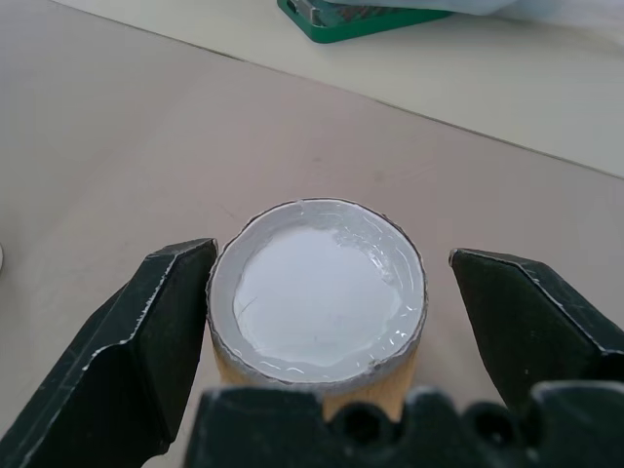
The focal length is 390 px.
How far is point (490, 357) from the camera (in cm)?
8.4
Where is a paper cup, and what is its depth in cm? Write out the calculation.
Position in the image: (317, 290)
Endpoints: (211, 278), (422, 326)
Apparent size = √((422 - 211)² + (326 - 278)²) = 216 px
Physical size ≈ 4.7 cm
Depth = focal length · physical size / apparent size = 390 · 4.7 / 216 = 8.5 cm
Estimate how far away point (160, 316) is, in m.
0.065
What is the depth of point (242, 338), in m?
0.079
